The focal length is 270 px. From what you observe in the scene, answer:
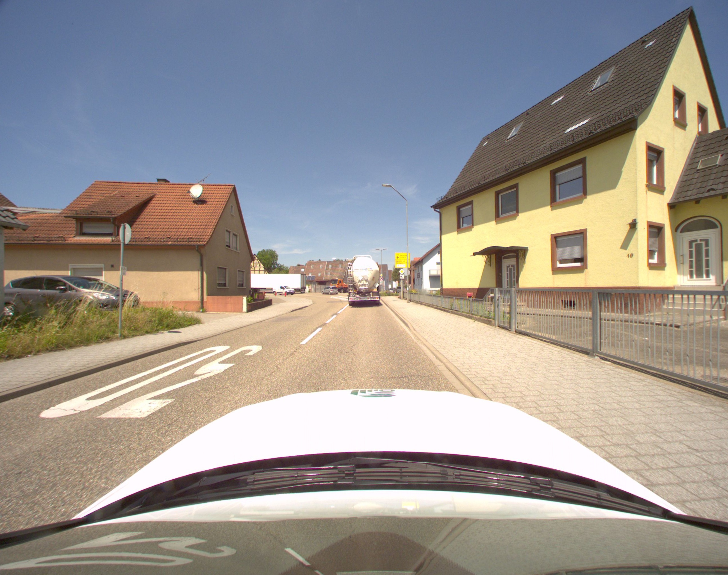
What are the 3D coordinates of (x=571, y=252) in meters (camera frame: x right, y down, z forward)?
(8.52, -1.40, 11.48)

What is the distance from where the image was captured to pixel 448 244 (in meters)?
18.1

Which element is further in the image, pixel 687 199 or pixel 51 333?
pixel 687 199

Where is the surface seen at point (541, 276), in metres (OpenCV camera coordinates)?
(7.93, -0.42, 12.50)

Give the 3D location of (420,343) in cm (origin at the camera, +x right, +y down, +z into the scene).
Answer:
(137, 152, 731)

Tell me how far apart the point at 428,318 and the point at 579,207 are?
24.8 ft

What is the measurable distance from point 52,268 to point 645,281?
28.3 metres

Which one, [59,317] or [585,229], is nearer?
[59,317]

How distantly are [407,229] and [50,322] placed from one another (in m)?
19.5

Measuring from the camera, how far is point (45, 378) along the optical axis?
14.6 ft

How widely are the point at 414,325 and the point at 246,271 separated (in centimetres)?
1818

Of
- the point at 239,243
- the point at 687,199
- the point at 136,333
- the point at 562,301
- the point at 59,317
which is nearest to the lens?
the point at 562,301

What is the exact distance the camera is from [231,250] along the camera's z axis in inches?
789

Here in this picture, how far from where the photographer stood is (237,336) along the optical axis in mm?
8943

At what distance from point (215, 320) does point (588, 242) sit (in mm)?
16450

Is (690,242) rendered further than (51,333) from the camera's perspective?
Yes

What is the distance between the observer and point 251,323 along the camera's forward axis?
473 inches

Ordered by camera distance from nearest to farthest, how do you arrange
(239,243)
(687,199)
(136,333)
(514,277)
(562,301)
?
1. (562,301)
2. (136,333)
3. (687,199)
4. (514,277)
5. (239,243)

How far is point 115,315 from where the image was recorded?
8.77 m

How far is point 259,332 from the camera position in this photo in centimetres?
987

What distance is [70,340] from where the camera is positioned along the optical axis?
6726 millimetres

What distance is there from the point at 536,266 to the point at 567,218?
2.33 metres

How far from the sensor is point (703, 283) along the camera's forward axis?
10068mm
